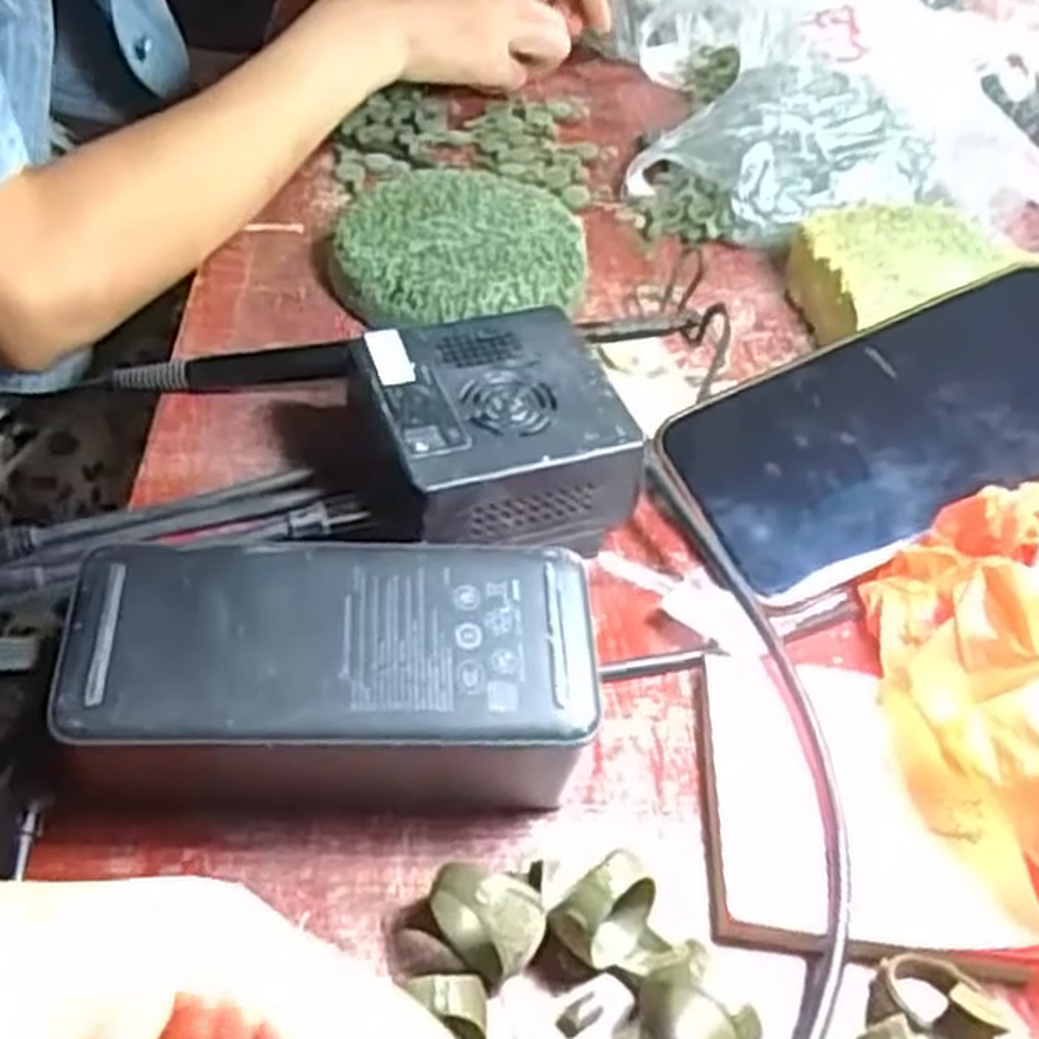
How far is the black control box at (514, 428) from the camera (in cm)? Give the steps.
Edges: (361, 428), (640, 428)
Real span ≈ 9.1 cm
Span in the image = 640 - 361 = 279 px
Focal length ≈ 1120 px
Depth = focal length × real span / span in the image = 1120 × 9.1 / 279 = 36.5 cm
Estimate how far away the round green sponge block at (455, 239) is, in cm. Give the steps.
Edges: (322, 260), (585, 240)
Real span ≈ 10.9 cm
Span in the image = √((585 - 322)² + (260 - 240)²) = 264 px
Depth = focal length × real span / span in the image = 1120 × 10.9 / 264 = 46.2 cm
